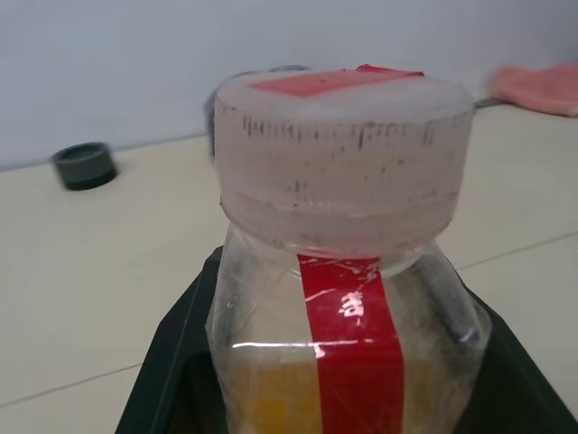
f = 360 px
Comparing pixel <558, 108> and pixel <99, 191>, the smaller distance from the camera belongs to pixel <99, 191>.
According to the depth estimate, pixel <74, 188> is 0.408 meters from the camera.
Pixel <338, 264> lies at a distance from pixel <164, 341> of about 0.034 meters.
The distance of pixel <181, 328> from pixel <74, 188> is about 0.417 meters.
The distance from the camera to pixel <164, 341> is 0.063 meters.
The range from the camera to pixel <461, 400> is 0.066 meters.
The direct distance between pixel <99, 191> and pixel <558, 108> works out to 0.636 meters.
